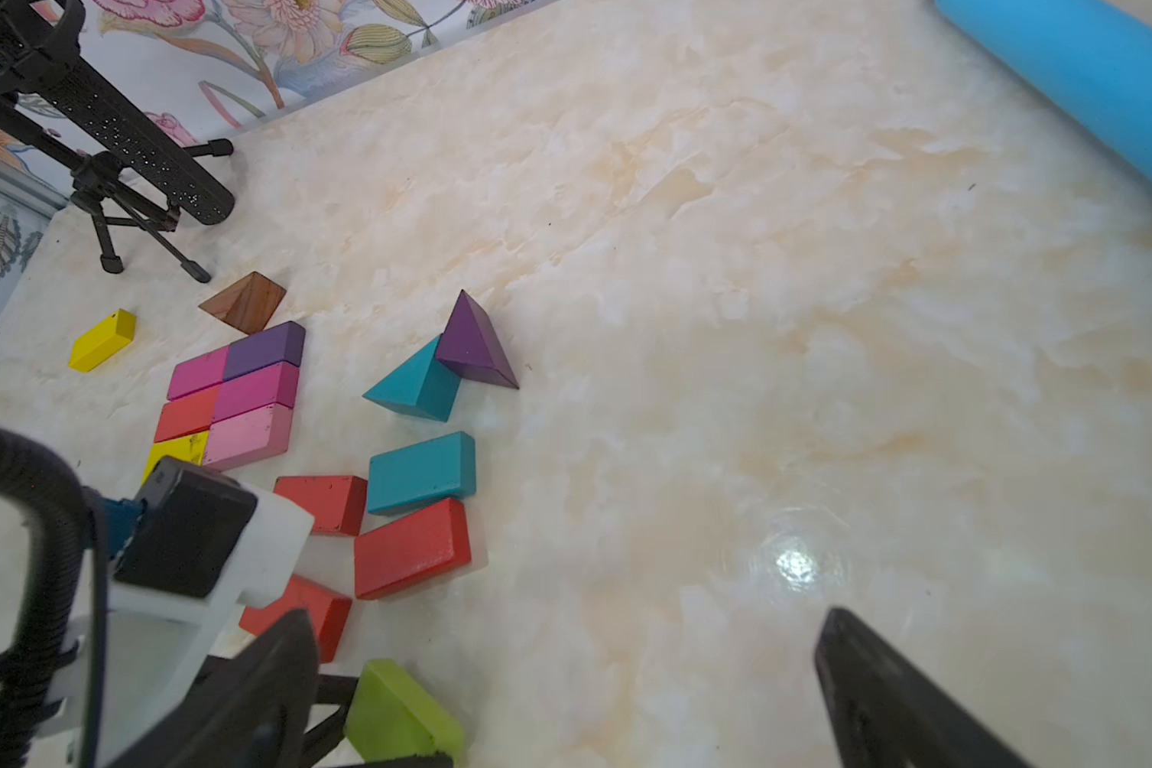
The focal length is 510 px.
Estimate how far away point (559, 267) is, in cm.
31.6
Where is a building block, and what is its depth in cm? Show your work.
Pixel: (420, 473)
Opposite edges: (368, 490), (475, 461)
Span in the image = √((475 - 368)² + (490 - 461)²) = 111 px
Real span ≈ 6.4 cm
Depth = focal length · real span / span in the image = 510 · 6.4 / 111 = 29.4 cm
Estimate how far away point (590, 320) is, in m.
0.292
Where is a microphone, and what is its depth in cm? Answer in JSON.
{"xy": [85, 102], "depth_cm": 38.4}
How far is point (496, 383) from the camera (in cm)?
29.2
